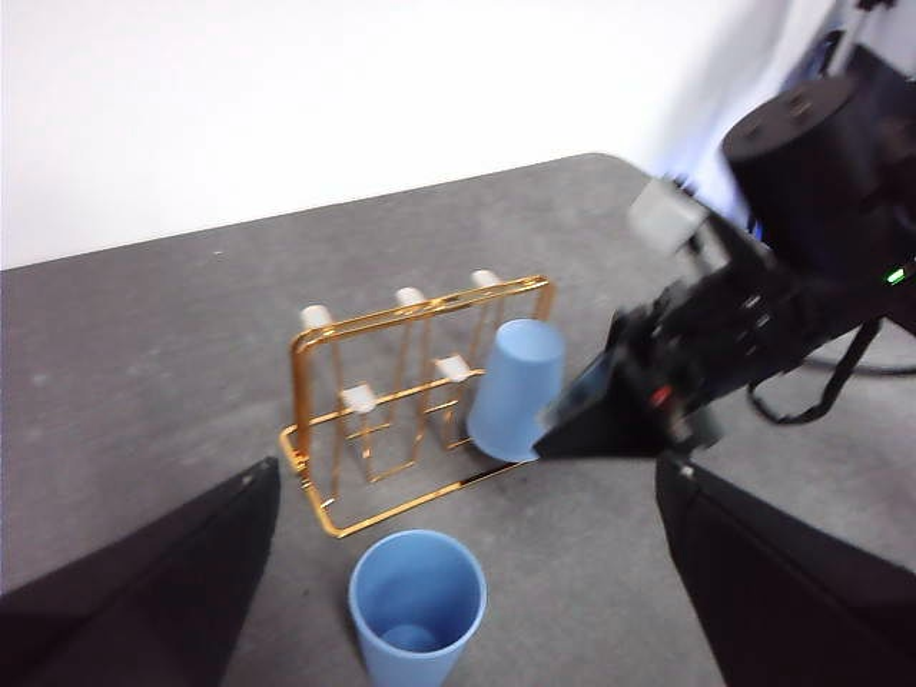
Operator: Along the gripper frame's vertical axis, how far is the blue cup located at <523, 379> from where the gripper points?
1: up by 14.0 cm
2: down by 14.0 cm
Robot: 2: down by 14.0 cm
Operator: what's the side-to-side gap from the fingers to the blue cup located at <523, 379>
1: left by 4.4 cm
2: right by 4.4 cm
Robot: 2: right by 4.4 cm
